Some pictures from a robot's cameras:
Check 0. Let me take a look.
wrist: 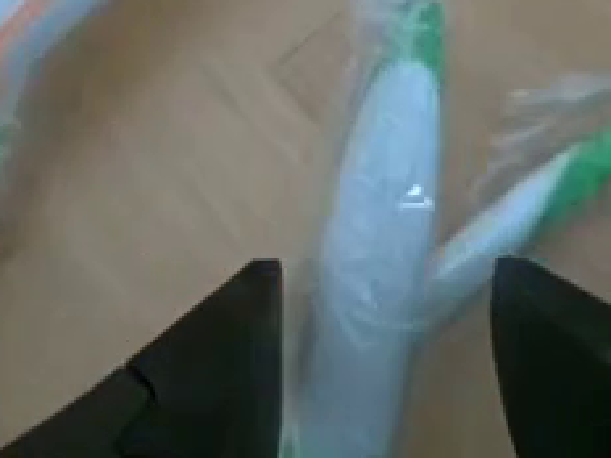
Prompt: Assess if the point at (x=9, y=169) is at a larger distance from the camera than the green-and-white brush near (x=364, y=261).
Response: Yes

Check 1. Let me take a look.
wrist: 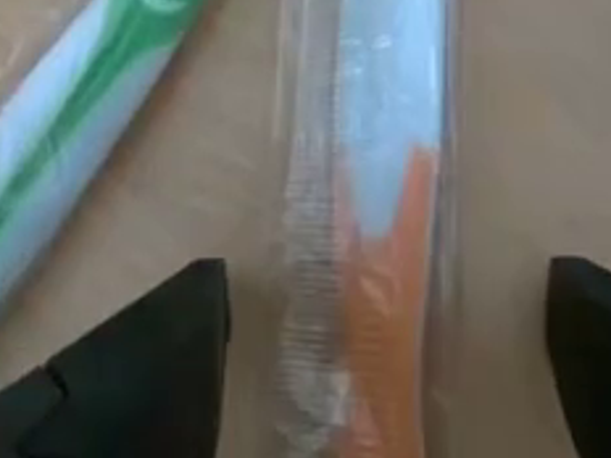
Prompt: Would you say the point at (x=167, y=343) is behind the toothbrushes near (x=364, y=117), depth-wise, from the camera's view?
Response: No

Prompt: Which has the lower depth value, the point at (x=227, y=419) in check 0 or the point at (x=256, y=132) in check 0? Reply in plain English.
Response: Going with the point at (x=227, y=419) in check 0.

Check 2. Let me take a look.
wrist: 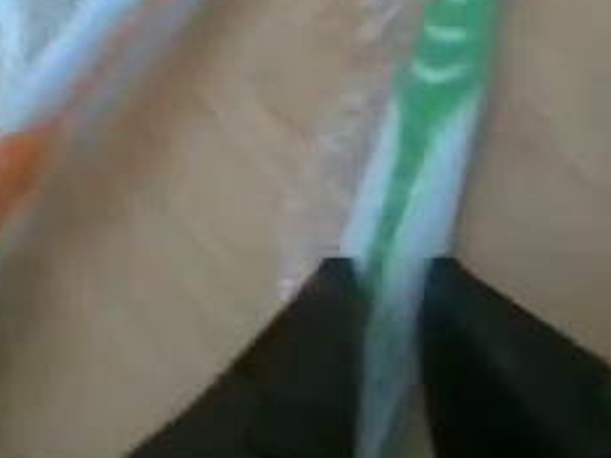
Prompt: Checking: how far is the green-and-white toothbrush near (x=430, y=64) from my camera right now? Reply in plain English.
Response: Roughly 4.2 inches.

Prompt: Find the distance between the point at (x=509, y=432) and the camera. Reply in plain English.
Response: It's roughly 2.8 inches from the lens.

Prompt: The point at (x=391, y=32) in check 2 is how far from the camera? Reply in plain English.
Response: It's 4.3 inches away.

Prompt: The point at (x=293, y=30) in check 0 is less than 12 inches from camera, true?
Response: Yes

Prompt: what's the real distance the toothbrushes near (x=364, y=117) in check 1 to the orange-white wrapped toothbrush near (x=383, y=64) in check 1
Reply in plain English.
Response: It's about 0.3 inches.

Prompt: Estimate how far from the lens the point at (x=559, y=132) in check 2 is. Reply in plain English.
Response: It's 4.0 inches away.

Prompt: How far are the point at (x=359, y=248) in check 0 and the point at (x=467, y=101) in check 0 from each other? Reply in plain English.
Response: Close to 1.3 inches.

